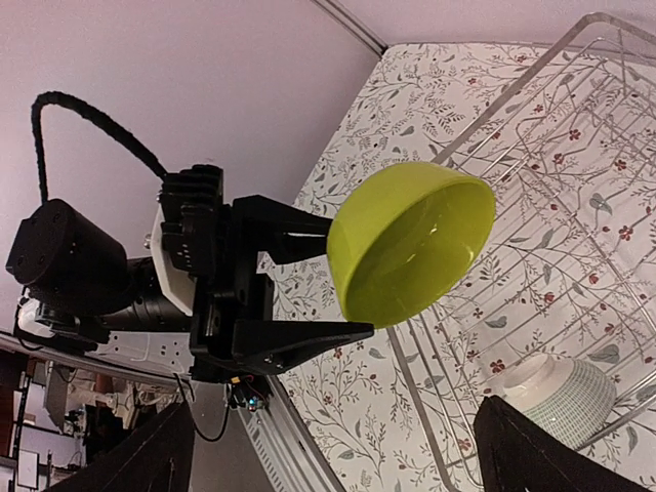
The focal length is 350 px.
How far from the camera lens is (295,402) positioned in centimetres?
55.4

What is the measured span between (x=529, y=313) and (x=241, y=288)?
30.1cm

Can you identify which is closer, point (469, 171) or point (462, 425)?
point (462, 425)

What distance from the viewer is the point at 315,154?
31.99 inches

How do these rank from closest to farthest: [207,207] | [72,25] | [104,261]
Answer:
[207,207] → [104,261] → [72,25]

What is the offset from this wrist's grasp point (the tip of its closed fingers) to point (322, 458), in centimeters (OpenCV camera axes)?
(-1.2, 27.5, 37.3)

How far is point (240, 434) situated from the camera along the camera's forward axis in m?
0.635

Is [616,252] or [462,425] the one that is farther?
[462,425]

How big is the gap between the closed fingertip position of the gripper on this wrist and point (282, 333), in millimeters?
95

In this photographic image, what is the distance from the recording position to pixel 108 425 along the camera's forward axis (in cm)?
294.2

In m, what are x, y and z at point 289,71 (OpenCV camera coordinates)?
(-0.087, -0.379, 0.702)

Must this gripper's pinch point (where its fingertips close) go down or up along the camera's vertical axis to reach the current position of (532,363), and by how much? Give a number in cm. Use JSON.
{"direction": "down", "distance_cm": 4.5}

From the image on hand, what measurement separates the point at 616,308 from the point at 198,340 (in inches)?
14.32

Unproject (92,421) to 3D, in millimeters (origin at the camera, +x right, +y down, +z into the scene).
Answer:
(-2532, 1901, 2816)

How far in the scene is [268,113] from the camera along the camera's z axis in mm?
719

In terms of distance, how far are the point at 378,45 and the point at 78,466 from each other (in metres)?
4.318

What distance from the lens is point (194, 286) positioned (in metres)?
0.197

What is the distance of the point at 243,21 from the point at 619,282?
2.512 ft

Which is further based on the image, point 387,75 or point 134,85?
point 387,75

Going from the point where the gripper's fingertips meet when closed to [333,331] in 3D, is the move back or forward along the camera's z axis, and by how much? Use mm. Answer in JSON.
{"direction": "forward", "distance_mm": 95}

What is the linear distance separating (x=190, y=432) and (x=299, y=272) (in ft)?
1.899

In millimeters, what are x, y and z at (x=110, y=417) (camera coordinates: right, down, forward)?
(-2416, 1913, 3007)

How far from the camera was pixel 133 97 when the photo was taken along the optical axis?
1.870 ft

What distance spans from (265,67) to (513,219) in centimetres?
57.8

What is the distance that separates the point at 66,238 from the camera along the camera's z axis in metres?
0.152

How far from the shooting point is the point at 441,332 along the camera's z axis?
16.03 inches

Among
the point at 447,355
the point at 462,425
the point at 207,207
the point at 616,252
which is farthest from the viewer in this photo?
the point at 447,355
